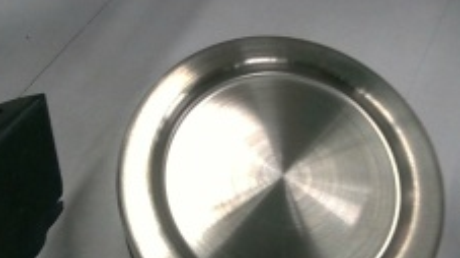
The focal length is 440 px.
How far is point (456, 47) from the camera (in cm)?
14.1
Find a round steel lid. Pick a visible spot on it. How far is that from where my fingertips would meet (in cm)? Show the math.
Where the fingertips would meet: pixel (258, 137), depth ≈ 10.8 cm
Round steel lid: pixel (282, 183), depth ≈ 9.6 cm
Forward = object depth - fingertip depth = 9.6 - 10.8 = -1.2 cm
Right of the fingertips ≈ 0.5 cm
Down from the fingertips ≈ 1.1 cm
Distance = sqrt(forward^2 + right^2 + down^2) = sqrt((-1.2)^2 + 0.5^2 + 1.1^2) = 1.7 cm
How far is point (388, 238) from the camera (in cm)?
9.3
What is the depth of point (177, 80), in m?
0.101
